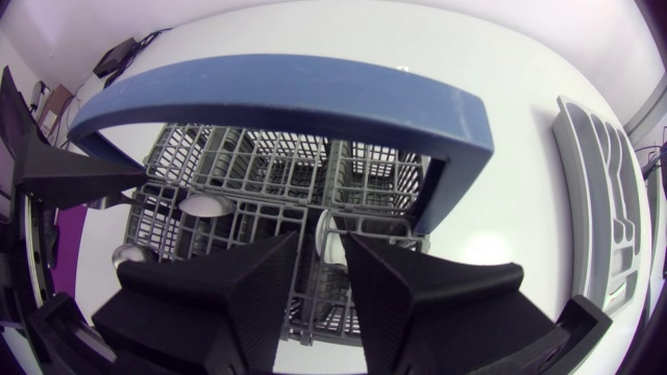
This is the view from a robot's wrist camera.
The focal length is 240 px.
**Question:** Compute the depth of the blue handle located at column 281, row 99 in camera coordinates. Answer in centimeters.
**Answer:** ~4.3 cm

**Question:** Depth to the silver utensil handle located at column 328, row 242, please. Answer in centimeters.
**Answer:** ~12.1 cm

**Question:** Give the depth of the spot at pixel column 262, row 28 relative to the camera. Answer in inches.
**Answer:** ~16.9 in

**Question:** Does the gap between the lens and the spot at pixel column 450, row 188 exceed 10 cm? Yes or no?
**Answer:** no

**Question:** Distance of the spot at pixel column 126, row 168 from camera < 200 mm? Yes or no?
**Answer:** yes

